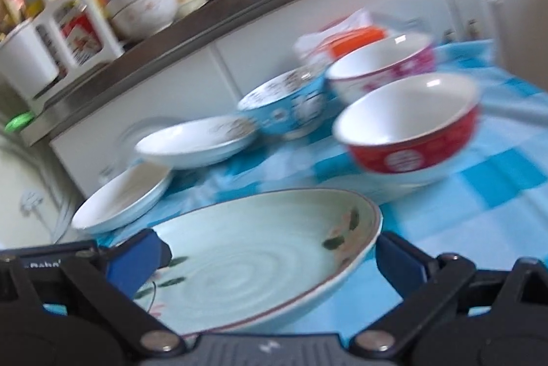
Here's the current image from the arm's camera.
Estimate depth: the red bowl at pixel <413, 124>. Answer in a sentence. The red bowl at pixel <413, 124> sits 25.8 centimeters from the camera.
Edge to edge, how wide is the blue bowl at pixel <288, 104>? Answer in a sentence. The estimated width of the blue bowl at pixel <288, 104> is 8.0 centimeters.
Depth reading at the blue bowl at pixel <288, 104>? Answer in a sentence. The z-distance from the camera to the blue bowl at pixel <288, 104> is 37.7 centimeters.
